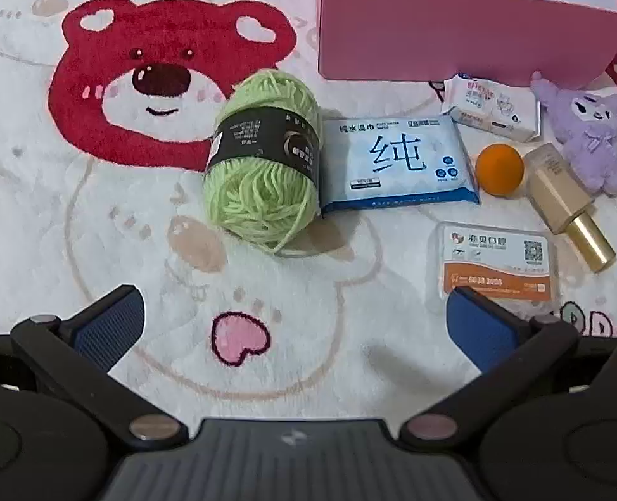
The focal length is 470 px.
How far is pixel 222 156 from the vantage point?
28.1 centimetres

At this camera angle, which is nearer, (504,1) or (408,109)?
(504,1)

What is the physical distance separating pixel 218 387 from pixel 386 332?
0.361ft

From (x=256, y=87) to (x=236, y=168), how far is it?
66 millimetres

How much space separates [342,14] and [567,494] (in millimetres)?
334

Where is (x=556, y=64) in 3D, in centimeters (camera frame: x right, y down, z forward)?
(22.5, -15.7, 35.9)

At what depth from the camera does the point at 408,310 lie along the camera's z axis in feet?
1.009

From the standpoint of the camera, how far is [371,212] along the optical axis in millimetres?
341

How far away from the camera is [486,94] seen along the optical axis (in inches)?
14.36

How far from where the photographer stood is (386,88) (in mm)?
388

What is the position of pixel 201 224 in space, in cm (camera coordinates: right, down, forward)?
(-7.4, -1.7, 32.4)

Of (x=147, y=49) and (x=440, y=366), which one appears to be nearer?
(x=440, y=366)

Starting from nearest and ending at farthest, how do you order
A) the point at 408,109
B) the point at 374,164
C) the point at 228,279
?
the point at 228,279 → the point at 374,164 → the point at 408,109

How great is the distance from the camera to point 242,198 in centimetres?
26.8

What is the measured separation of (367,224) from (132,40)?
10.92 inches

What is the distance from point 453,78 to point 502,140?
6.8cm

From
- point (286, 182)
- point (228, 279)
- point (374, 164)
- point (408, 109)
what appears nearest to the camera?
point (286, 182)

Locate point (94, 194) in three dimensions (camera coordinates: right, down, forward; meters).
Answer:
(-0.161, -0.038, 0.330)

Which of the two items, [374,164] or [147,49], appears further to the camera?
[147,49]

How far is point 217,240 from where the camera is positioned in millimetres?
320

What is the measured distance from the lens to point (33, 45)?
15.23 inches

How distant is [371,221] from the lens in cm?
33.8

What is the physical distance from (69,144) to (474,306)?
34.1 centimetres
